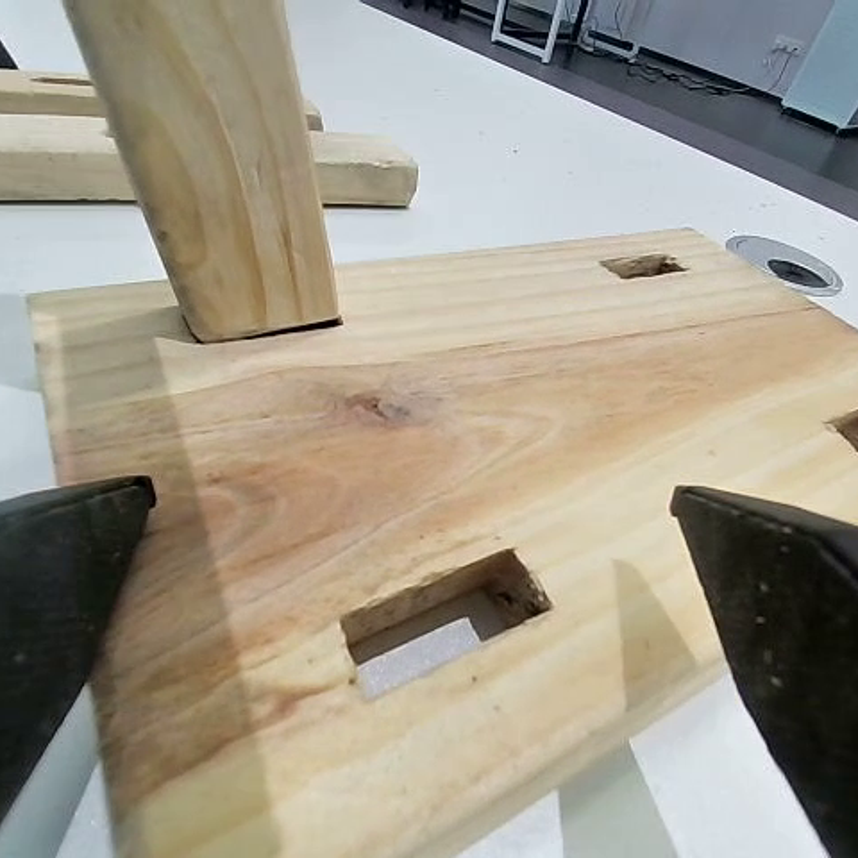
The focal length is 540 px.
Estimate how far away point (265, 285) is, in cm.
12.9
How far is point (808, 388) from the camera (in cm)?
15.7
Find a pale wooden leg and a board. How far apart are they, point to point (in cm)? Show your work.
Pale wooden leg: at (195, 75), depth ≈ 10.1 cm
Board: at (504, 410), depth ≈ 13.0 cm
Gap in the image plane ≈ 8.6 cm
Depth gap = 13.0 − 10.1 = 2.9 cm
Distance = √(gap in the image plane² + depth gap²) = √(8.6² + 2.9²) = 9.1 cm
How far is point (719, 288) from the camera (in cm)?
19.4
